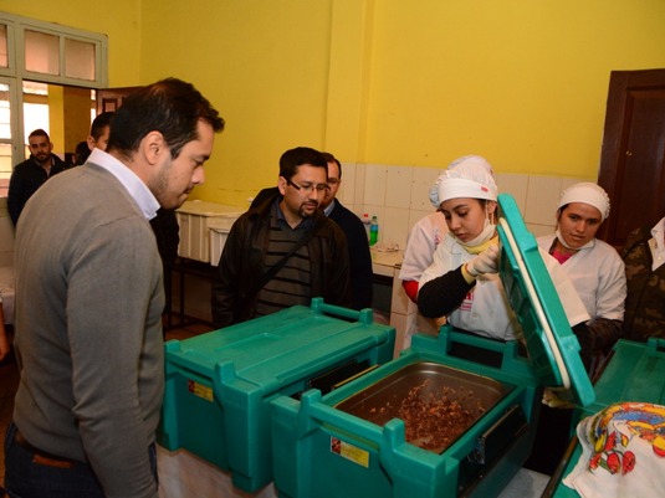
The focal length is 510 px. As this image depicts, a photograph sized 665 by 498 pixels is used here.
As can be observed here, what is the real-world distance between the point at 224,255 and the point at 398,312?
4.89ft

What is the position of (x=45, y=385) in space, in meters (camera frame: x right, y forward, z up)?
(-0.58, 1.03, -0.28)

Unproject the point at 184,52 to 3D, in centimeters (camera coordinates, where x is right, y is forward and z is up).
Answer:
(-147, 503, 195)

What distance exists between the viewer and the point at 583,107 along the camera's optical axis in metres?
3.18

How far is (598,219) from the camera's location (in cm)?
207

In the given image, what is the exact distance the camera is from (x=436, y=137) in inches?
146

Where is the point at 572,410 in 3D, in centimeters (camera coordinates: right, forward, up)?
(60, 130, -41)

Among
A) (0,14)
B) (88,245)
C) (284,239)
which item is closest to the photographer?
(88,245)

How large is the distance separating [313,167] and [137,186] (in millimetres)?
1160

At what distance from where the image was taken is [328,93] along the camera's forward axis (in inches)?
161

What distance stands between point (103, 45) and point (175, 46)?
0.76 meters

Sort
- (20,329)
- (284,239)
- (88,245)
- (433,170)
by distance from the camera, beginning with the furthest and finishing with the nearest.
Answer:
(433,170) → (284,239) → (20,329) → (88,245)

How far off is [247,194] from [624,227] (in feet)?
10.1

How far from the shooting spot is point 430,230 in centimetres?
235

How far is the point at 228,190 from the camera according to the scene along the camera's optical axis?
4.86 m

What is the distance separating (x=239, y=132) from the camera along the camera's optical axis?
4700 millimetres

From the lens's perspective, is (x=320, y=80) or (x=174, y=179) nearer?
(x=174, y=179)

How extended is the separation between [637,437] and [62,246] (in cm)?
106

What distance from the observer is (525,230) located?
89cm

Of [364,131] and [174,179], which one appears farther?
[364,131]

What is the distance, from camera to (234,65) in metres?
4.67

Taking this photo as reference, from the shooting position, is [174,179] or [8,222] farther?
[8,222]

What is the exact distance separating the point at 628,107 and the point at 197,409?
8.70ft
